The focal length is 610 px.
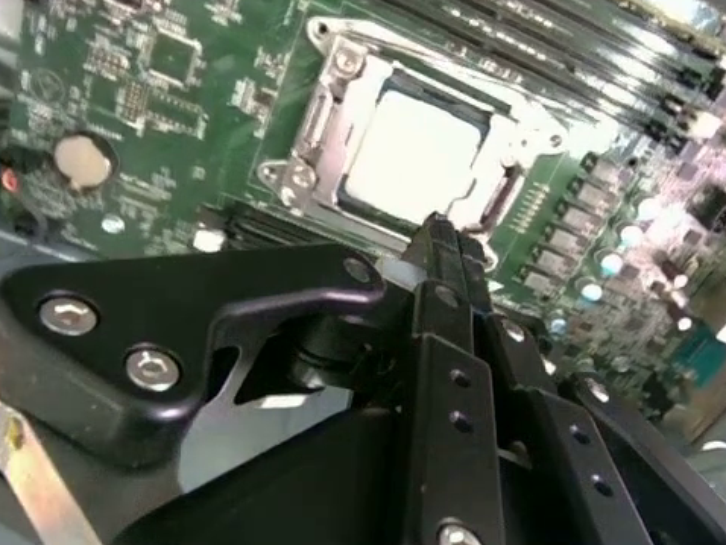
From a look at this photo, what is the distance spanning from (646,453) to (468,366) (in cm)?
3.6

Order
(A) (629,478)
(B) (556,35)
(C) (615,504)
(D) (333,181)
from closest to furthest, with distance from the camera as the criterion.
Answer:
(C) (615,504), (A) (629,478), (B) (556,35), (D) (333,181)

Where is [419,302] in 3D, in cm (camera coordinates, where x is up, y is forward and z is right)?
(-0.6, 11.2, 1.1)

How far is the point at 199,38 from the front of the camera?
21.6 centimetres

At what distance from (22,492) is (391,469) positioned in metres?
0.045

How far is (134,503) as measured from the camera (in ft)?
0.220

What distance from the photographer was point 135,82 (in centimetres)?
22.5

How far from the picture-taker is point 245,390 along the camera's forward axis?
10.2 centimetres

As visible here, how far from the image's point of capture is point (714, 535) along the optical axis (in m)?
0.086

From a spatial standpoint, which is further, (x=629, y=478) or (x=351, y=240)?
(x=351, y=240)

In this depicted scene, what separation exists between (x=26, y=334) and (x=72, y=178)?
0.189 metres

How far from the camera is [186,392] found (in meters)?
0.070

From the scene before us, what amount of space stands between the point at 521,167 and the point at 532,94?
0.026 metres

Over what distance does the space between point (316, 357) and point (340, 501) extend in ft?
0.134

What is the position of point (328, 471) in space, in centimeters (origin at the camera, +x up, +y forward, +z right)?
(-2.4, 7.3, -0.4)

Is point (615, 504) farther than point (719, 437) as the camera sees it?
No

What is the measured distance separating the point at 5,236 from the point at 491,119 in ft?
0.641

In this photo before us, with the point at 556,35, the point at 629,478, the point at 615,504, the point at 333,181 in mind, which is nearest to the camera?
the point at 615,504

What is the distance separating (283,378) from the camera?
0.353 feet

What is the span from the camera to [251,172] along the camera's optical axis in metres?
0.238

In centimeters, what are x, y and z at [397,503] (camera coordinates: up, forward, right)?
(-2.6, 6.7, 0.4)

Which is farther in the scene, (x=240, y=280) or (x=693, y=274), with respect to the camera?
(x=693, y=274)

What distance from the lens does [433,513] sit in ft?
0.208
